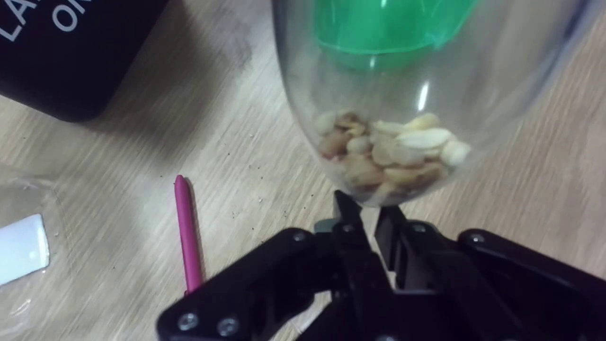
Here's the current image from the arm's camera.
> how much further is the spot at (202, 96) than the spot at (380, 230) from the cam
Answer in mm.
158 mm.
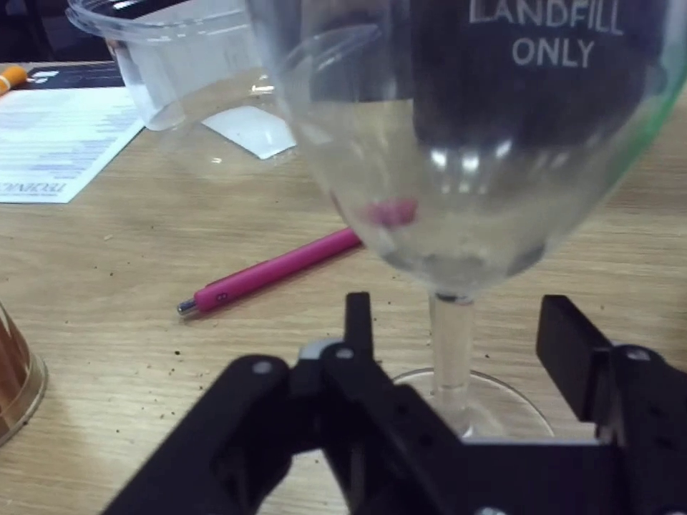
> how much further is the spot at (289, 439) than the spot at (612, 464) from the cam
Answer in mm.
28 mm.
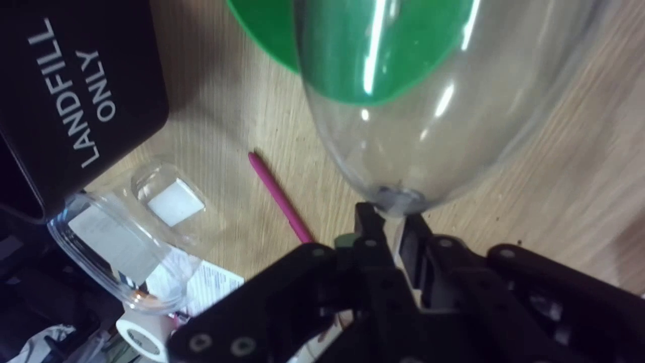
> how much further is the spot at (558, 178) than the spot at (292, 66) from the cam
Answer in mm.
45 mm.
